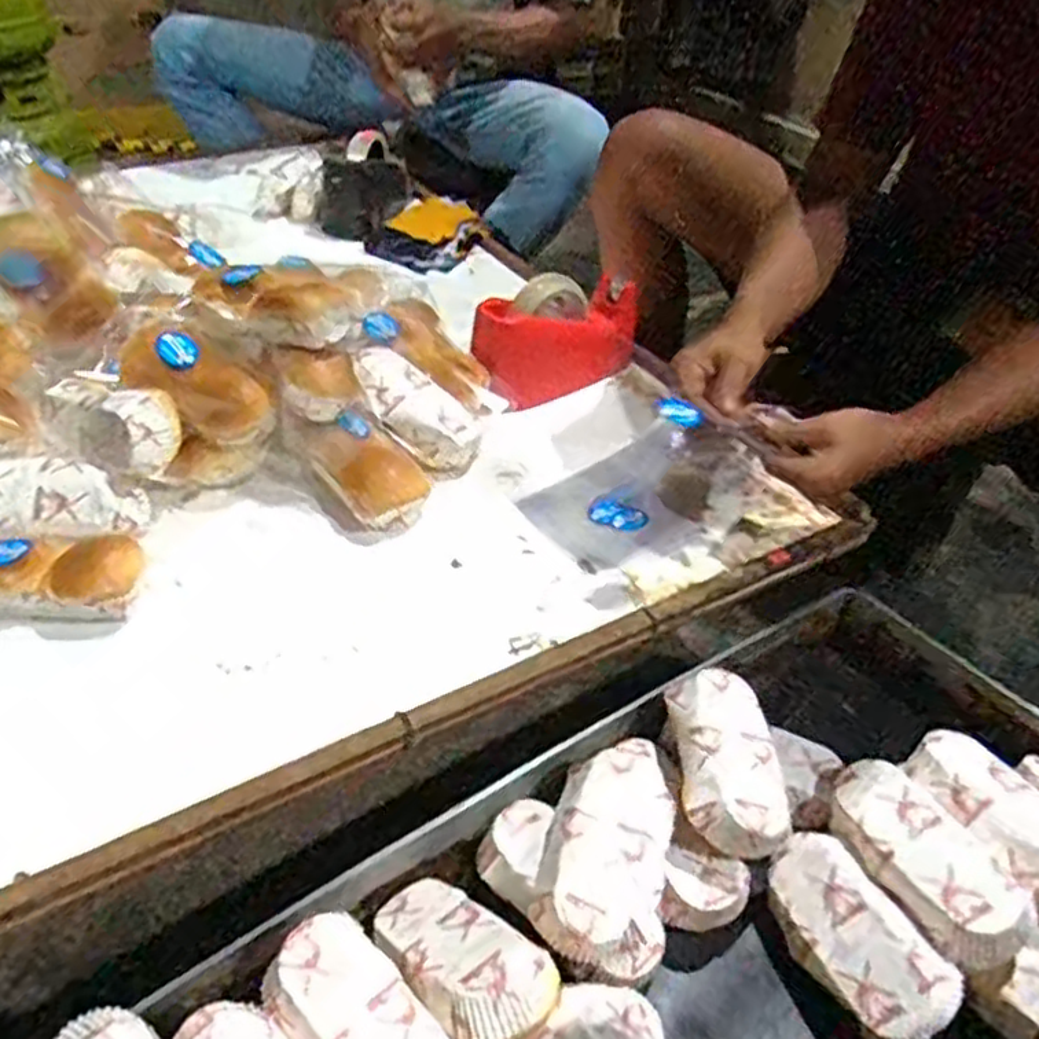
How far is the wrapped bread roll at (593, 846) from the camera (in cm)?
58.9
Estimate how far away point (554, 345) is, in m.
0.91
